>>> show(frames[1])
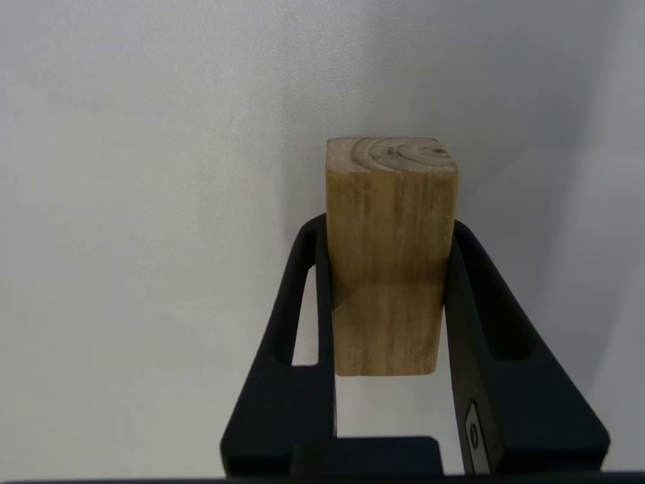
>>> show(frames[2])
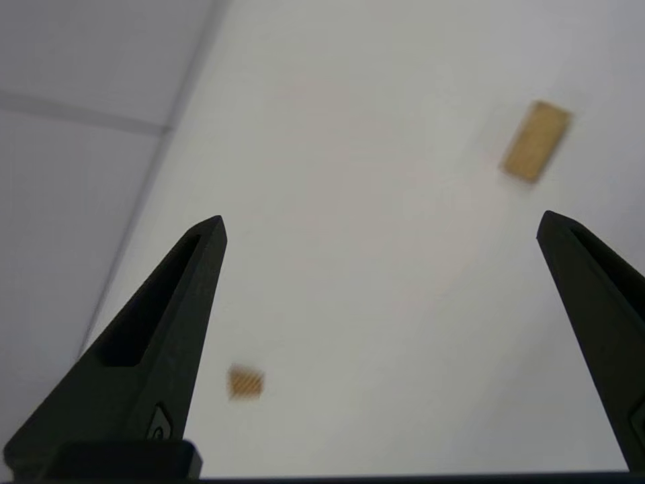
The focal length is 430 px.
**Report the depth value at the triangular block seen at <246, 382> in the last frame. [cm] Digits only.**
50.4

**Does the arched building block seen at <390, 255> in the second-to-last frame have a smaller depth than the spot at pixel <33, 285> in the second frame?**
Yes.

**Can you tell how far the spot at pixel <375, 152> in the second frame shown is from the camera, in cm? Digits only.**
42.5

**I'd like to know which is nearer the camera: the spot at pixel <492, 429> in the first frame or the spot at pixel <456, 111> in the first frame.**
spot at pixel <492, 429> in the first frame

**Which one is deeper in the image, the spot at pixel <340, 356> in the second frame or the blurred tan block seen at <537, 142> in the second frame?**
spot at pixel <340, 356> in the second frame

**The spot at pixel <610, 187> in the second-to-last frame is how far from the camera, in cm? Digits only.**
11.9

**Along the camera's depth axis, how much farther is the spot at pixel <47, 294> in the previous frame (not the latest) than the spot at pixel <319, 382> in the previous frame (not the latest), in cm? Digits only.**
9.2

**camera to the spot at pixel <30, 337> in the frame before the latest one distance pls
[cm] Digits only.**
17.5

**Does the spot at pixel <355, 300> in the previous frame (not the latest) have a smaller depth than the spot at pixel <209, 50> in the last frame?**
Yes.

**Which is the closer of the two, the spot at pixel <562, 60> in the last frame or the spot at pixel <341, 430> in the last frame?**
spot at pixel <562, 60> in the last frame

